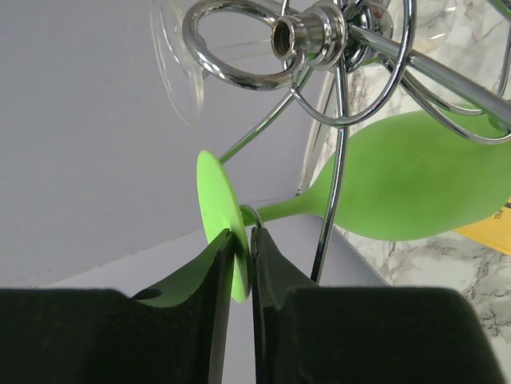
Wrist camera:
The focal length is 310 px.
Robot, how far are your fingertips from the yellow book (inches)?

13.7in

